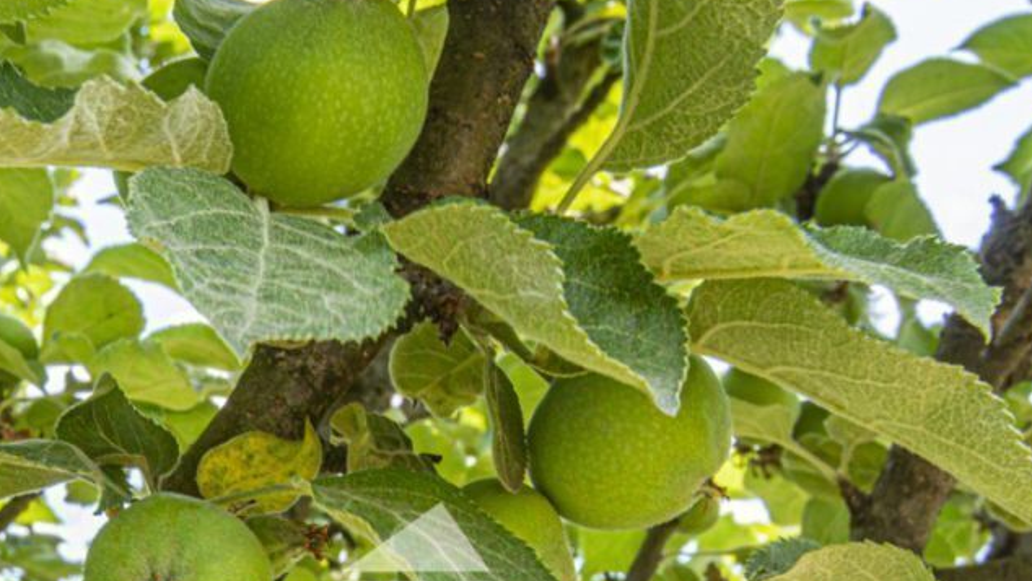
Euclidean the green leaf located at [26, 117]–the yellowing leaf located at [259, 471] (cm) ... 10.3
the green leaf located at [26, 117]/the yellowing leaf located at [259, 471] farther from lens ... yellowing leaf
Euclidean the green apple located at [627, 449]–the surface at [658, 454] (cm) ... 0.7
the green apple located at [627, 449] camera distance (cm) ... 43.1
lens-to-surface at [342, 82] distance (cm) ... 40.0
camera depth of the surface at [658, 454] (cm) ... 43.3
